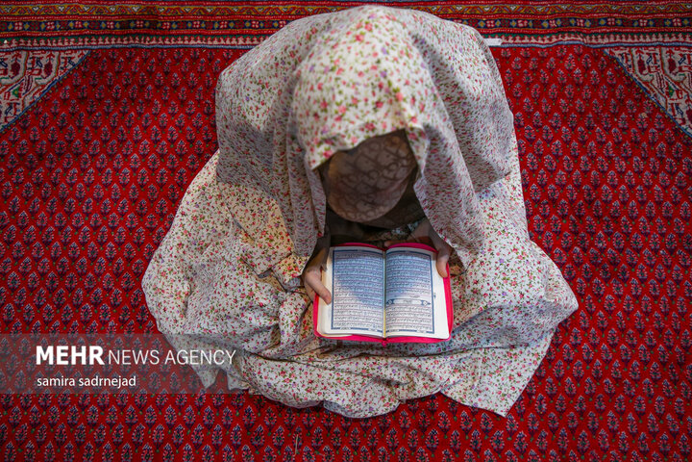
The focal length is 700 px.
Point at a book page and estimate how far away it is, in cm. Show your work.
Pixel: (414, 295)
Edge pixels: (406, 247), (422, 336)
Size in the image = √((422 − 406)² + (336 − 247)²) = 90 px
True size ≈ 12.9 cm
Depth = focal length × true size ÷ size in the image = 700 × 12.9 ÷ 90 = 100.3 cm
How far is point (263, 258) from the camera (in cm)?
99.0
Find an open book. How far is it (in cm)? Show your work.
Pixel: (383, 295)
Edge pixels: (316, 295), (451, 297)
Size in the image = √((451 − 316)² + (297 − 295)²) = 135 px
True size ≈ 19.3 cm
Depth = focal length × true size ÷ size in the image = 700 × 19.3 ÷ 135 = 100.1 cm
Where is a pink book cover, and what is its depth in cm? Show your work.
Pixel: (395, 338)
Edge pixels: (312, 326), (451, 290)
Size in the image = √((451 − 312)² + (326 − 290)²) = 144 px
True size ≈ 20.3 cm
Depth = focal length × true size ÷ size in the image = 700 × 20.3 ÷ 144 = 98.7 cm
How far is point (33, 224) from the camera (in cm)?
132.6
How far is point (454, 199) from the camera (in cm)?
84.6
